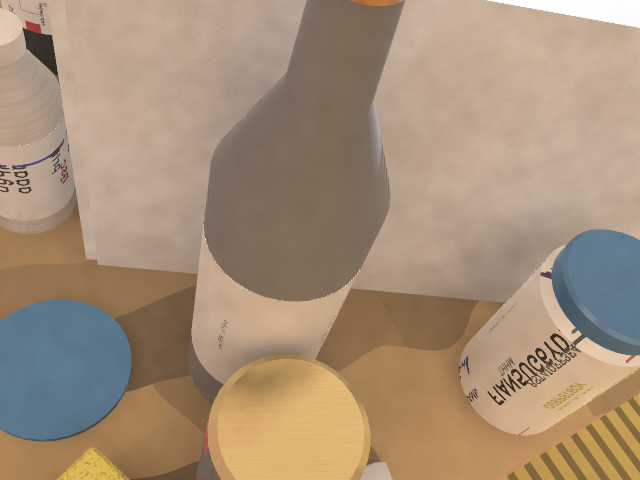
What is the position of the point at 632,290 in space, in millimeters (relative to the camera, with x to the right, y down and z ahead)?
(160, 26, 339)

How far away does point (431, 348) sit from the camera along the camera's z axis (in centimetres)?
45.8

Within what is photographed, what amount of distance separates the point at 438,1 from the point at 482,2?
18mm

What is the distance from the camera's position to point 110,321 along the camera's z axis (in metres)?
0.416

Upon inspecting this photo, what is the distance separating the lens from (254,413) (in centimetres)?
29.4

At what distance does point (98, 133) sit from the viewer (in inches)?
13.21

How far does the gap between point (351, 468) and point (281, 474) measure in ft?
0.102

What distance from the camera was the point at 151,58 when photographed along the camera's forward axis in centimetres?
29.6

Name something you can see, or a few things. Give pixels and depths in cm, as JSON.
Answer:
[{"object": "jar", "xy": [559, 336], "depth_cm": 34.2}]

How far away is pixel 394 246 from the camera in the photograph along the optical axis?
426mm

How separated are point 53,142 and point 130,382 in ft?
0.492

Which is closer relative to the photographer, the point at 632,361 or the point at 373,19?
the point at 373,19

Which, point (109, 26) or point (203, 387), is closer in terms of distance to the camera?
point (109, 26)

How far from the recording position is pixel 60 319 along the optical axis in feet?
1.344

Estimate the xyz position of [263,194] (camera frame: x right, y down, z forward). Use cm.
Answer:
(-2.1, -1.7, 24.3)

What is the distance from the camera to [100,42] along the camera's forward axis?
28.8 centimetres

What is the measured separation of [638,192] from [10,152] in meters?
0.359

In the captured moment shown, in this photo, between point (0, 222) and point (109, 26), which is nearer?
point (109, 26)
